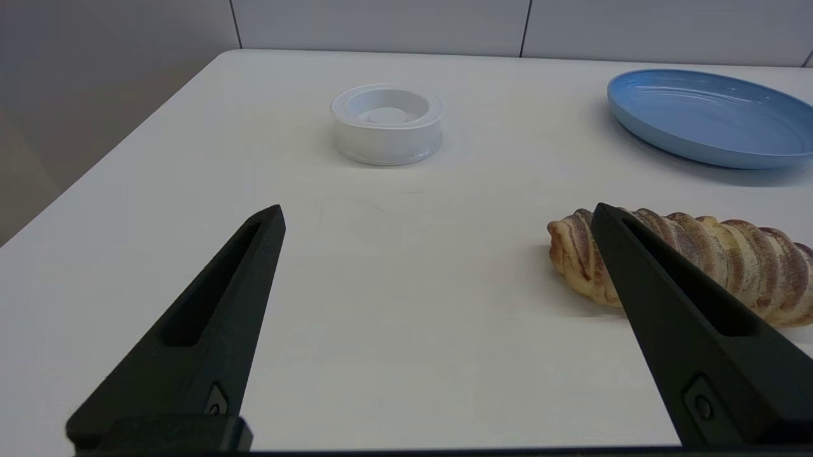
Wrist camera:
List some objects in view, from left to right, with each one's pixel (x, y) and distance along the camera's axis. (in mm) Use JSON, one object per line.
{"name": "white round bowl", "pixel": [378, 124], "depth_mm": 342}
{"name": "blue oval plate", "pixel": [711, 119], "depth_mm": 434}
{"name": "braided bread loaf", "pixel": [771, 273], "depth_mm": 220}

